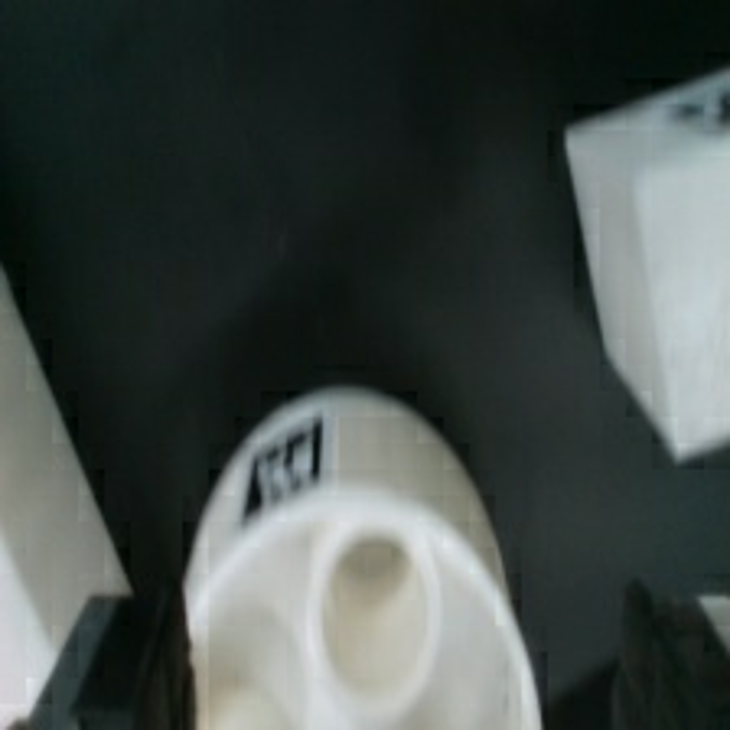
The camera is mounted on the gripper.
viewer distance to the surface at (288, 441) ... 13.2 centimetres
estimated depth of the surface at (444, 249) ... 13.6 centimetres
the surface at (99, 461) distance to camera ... 14.5 centimetres
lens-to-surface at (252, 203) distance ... 13.3 centimetres
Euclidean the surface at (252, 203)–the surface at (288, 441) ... 3.6 centimetres
